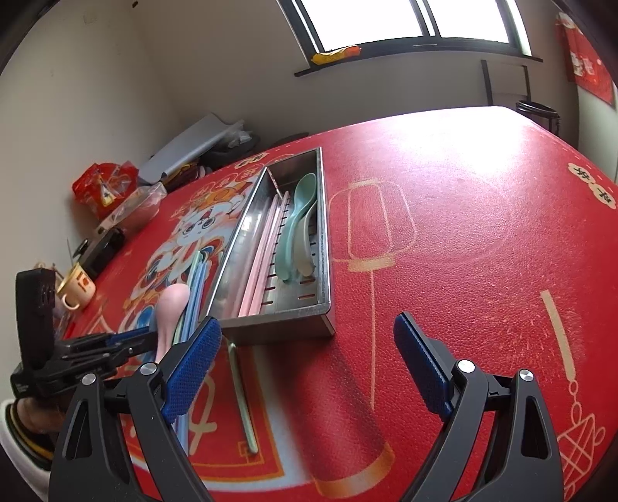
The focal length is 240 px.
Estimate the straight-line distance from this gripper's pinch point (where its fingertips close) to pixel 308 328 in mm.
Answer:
21

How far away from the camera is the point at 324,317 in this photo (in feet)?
0.46

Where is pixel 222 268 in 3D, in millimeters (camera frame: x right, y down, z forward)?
(-68, 10, 191)

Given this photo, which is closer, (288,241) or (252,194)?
(288,241)

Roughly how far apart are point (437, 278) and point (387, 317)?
0.05 metres

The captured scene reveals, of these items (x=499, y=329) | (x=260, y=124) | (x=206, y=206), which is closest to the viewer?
(x=499, y=329)

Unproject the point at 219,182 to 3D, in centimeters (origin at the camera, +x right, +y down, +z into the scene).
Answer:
(-21.0, -18.5, 54.3)

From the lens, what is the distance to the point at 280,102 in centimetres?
108.2

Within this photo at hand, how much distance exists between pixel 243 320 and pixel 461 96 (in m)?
1.44

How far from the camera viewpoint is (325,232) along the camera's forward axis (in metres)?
0.17

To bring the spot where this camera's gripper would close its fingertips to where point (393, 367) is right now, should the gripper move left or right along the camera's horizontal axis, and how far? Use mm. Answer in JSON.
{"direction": "right", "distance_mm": 52}

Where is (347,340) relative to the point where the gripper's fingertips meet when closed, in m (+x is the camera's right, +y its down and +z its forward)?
(0.027, 0.019, 0.022)

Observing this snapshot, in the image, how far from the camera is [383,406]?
0.363ft

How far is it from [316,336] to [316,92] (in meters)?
1.25

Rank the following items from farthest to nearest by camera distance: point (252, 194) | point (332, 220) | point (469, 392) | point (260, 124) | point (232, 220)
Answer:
point (260, 124)
point (232, 220)
point (252, 194)
point (332, 220)
point (469, 392)

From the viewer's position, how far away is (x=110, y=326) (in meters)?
0.28

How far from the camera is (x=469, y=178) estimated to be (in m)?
0.22

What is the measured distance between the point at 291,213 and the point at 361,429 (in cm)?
24.8

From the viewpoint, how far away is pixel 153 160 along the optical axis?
3.018 feet

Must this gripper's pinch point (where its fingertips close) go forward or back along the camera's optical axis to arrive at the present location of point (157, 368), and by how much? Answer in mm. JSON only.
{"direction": "back", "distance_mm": 63}

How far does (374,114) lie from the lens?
3.445 ft

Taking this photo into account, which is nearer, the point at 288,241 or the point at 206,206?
the point at 288,241

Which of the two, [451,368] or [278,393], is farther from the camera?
[278,393]

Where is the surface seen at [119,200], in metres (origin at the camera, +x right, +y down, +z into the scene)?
(-0.692, -0.210, 0.679)

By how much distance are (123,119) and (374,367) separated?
139.1 centimetres

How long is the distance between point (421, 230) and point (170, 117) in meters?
1.54

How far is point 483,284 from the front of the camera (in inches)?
5.28
